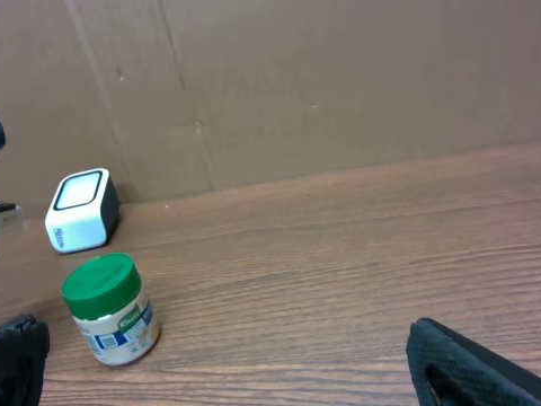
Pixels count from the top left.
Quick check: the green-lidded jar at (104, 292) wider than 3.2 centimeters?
Yes.
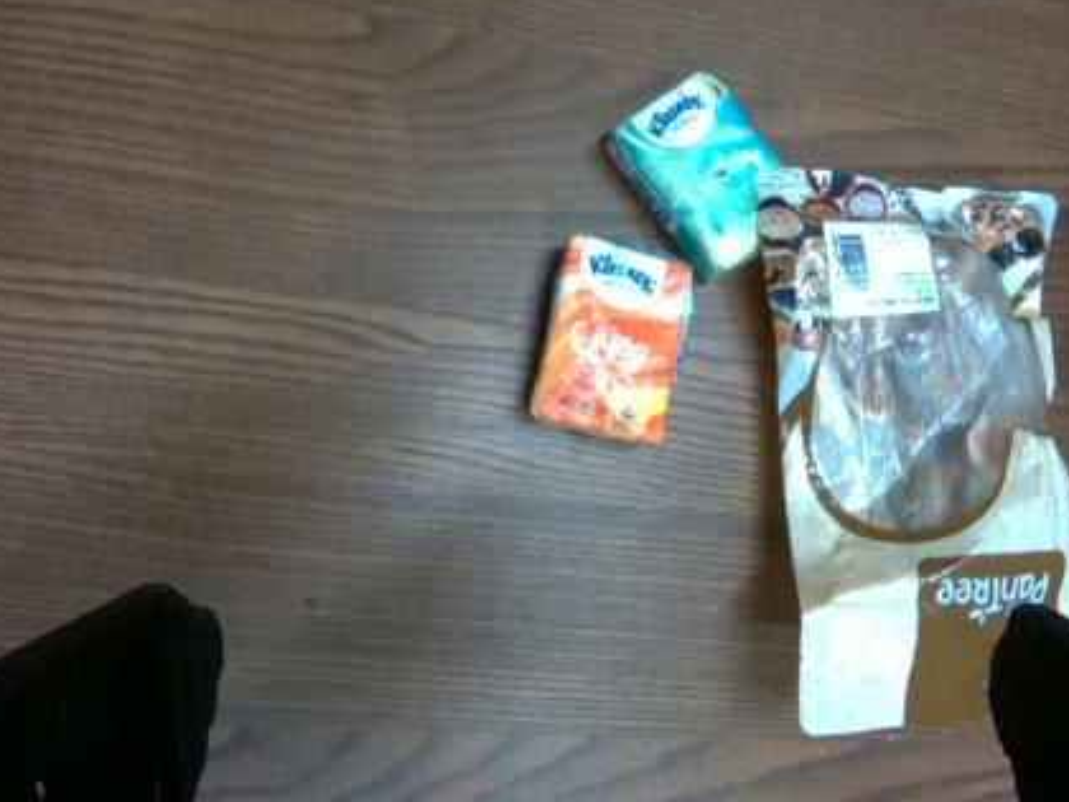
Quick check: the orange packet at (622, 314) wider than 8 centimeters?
No.
